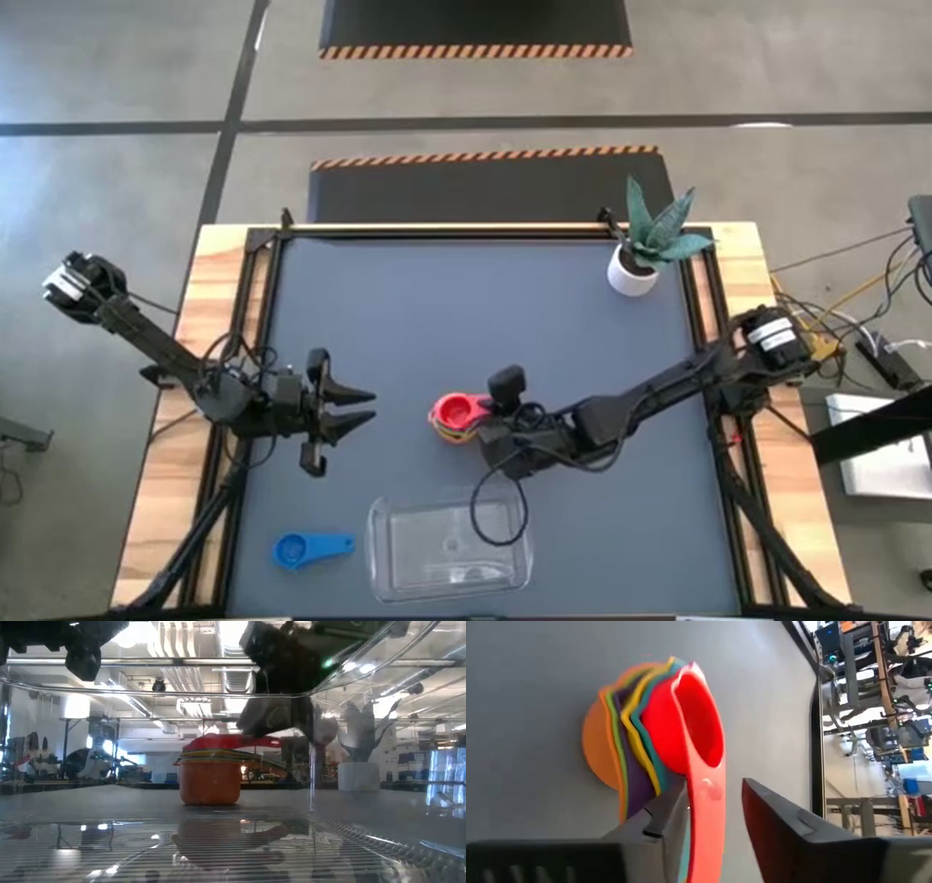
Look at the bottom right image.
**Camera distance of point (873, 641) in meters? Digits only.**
2.923

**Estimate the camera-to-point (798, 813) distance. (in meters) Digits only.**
0.071

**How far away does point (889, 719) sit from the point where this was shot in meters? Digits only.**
2.714

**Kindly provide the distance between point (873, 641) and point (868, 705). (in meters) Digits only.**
0.853

